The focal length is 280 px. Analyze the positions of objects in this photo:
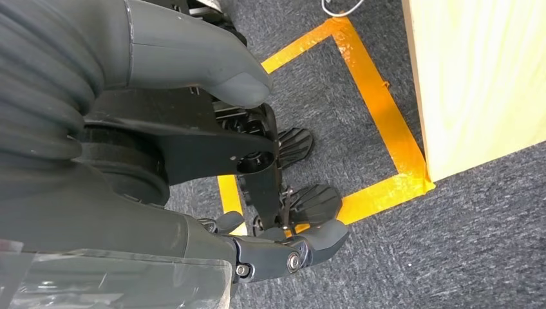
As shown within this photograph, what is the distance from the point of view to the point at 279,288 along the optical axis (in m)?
0.69

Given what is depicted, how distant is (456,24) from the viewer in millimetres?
210

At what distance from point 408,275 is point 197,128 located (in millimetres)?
528

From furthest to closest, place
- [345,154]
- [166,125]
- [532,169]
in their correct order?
[345,154]
[532,169]
[166,125]

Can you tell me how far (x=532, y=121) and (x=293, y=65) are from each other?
61.5 centimetres

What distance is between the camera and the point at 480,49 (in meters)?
0.24

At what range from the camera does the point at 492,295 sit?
0.48m

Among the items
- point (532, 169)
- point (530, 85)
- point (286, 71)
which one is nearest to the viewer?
point (530, 85)

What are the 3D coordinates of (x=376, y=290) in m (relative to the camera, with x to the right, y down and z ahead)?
(0.220, 0.277, 0.577)

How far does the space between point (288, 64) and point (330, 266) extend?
0.61 metres

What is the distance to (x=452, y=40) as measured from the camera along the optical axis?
0.737ft

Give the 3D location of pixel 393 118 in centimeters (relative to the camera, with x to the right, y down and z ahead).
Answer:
(29.3, -9.6, 67.0)

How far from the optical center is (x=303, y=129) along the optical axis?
0.77 metres

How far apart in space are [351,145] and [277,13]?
60.3 cm

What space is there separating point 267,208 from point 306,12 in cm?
72.8

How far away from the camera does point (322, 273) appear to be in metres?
0.65

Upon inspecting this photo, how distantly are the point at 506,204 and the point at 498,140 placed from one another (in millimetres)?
146

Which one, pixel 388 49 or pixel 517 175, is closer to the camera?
pixel 517 175

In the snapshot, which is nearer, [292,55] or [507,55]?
[507,55]

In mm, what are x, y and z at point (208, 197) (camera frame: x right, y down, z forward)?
(-208, 129, 904)

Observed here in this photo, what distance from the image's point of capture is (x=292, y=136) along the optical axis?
30.62 inches

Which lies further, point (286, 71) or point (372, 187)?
point (286, 71)

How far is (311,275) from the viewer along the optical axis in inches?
25.87
